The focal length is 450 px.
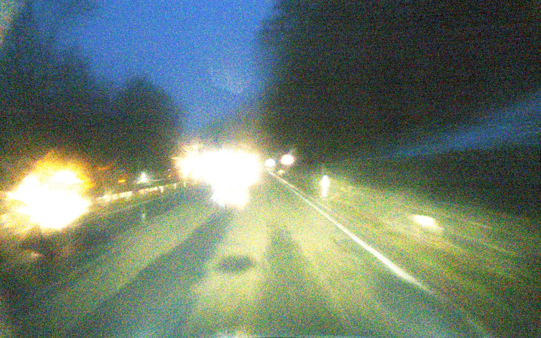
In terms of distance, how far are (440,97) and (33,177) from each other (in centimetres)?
3914

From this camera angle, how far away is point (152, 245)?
29.0 ft

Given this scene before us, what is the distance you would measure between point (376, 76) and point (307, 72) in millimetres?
16316

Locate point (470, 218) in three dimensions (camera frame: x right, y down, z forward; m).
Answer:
(3.20, 0.81, 7.45)

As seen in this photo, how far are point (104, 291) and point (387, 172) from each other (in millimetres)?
8722

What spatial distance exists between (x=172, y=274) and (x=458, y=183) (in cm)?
498

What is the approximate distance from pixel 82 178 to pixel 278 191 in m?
32.5

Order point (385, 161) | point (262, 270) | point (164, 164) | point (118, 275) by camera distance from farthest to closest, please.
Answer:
point (164, 164) > point (385, 161) > point (262, 270) > point (118, 275)

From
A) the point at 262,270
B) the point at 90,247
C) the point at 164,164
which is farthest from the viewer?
the point at 164,164

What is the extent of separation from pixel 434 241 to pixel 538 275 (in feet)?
9.07

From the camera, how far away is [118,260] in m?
7.50

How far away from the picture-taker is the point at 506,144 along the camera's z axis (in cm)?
663

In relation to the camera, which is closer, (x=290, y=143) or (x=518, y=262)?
(x=518, y=262)

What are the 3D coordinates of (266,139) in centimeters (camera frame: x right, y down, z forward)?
(-105, -342, 6024)

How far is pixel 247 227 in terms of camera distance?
37.6ft

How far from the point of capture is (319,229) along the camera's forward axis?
11148 millimetres

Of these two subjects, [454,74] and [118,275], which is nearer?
[118,275]

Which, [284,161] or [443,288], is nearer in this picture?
[443,288]

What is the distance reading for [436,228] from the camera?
28.0ft

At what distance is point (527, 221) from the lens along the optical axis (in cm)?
581

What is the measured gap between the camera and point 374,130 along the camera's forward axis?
24746 mm

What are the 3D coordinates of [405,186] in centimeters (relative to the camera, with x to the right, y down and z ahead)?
(308, 46, 1075)

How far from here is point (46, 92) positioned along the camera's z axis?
45.6 m
